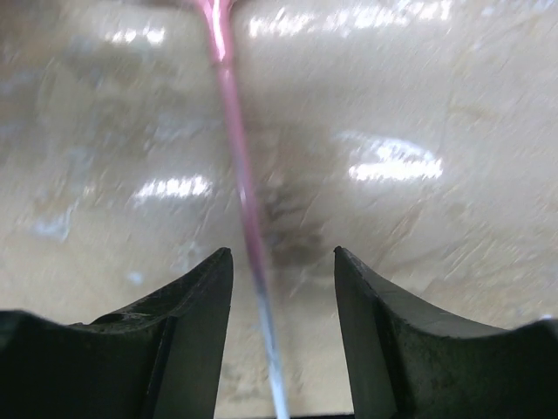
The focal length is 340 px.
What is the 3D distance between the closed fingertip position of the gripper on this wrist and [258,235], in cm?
2.5

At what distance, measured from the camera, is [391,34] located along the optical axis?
137mm

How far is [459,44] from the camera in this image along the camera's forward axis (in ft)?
0.454

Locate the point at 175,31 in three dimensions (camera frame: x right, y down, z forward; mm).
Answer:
(-45, -74, 138)

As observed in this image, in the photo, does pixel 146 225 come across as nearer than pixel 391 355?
No

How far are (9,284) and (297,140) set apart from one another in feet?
0.565

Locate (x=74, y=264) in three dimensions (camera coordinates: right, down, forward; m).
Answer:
(-0.110, 0.026, 0.178)

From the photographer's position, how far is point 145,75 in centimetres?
14.4

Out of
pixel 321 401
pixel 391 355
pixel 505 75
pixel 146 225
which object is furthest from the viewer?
pixel 321 401

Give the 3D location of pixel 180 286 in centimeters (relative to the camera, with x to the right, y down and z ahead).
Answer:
(-3.0, 2.1, 9.8)

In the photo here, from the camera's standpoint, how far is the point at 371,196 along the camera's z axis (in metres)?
0.162

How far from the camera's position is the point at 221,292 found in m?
0.120

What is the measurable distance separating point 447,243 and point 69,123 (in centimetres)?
18.7

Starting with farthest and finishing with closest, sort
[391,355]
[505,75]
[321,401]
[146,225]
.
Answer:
[321,401] → [146,225] → [505,75] → [391,355]

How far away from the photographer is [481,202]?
16.2 cm

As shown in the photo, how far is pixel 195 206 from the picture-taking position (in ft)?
0.541

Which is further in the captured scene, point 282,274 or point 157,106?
point 282,274

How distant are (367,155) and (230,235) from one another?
0.076 m

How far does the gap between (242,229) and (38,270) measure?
0.112 metres

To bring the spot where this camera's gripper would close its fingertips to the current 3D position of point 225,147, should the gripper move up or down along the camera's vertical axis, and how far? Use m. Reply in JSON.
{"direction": "up", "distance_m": 0.048}

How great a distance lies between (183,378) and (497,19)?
0.168m

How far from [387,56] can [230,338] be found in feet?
0.532

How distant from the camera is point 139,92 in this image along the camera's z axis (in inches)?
5.77

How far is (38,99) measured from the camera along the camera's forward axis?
0.148 meters

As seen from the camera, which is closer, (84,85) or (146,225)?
(84,85)

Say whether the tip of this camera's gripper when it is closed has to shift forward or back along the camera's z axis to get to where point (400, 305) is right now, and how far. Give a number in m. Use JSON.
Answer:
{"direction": "back", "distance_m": 0.065}

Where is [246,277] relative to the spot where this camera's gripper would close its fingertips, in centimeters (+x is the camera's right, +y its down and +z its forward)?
(-1.9, 1.4, 2.9)
